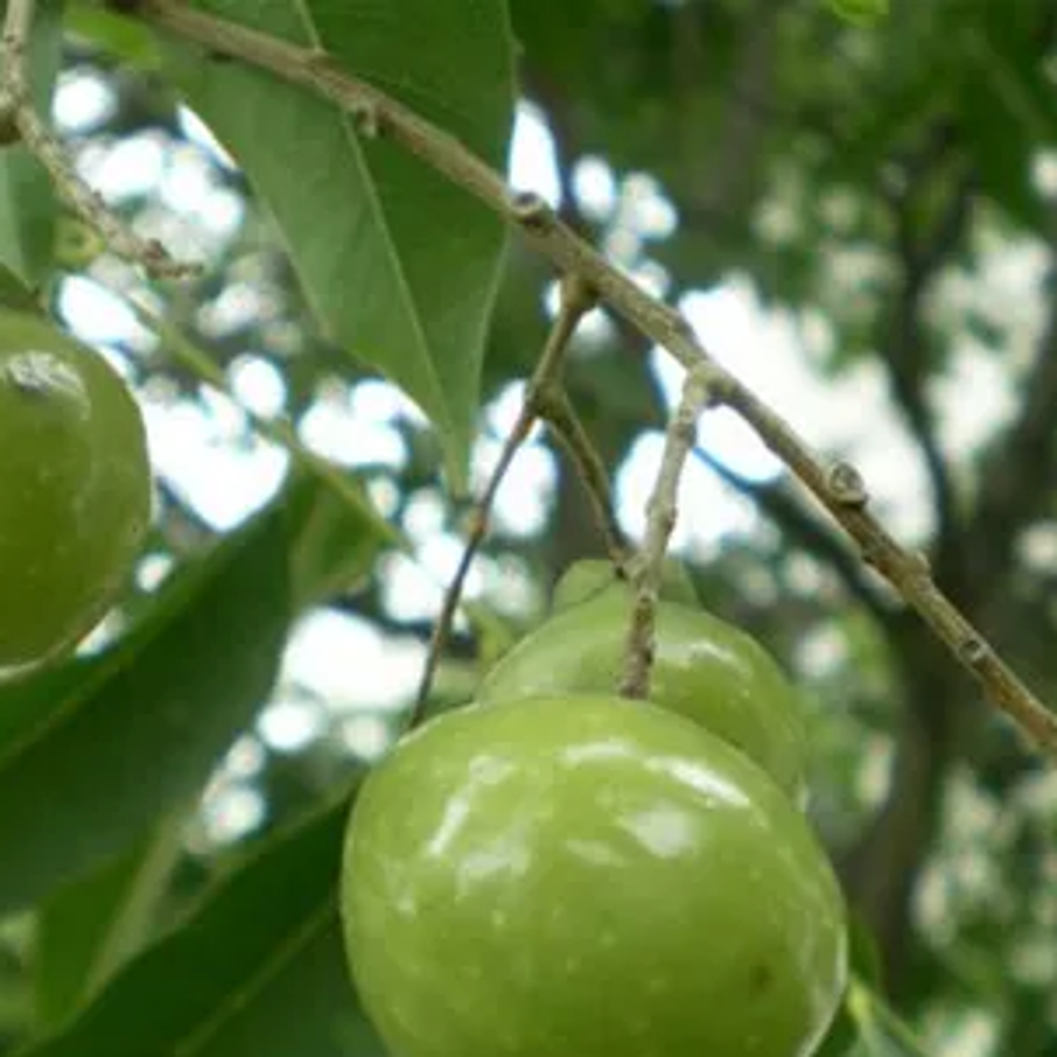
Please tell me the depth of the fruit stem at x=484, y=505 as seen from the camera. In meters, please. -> 0.194 m
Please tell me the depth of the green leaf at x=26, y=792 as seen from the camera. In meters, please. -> 0.245 m
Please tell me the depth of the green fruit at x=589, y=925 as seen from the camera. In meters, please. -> 0.170 m
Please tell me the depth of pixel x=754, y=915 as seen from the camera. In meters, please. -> 0.171 m
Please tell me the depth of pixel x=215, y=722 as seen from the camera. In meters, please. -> 0.247 m
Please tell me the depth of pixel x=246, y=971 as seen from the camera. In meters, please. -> 0.237 m
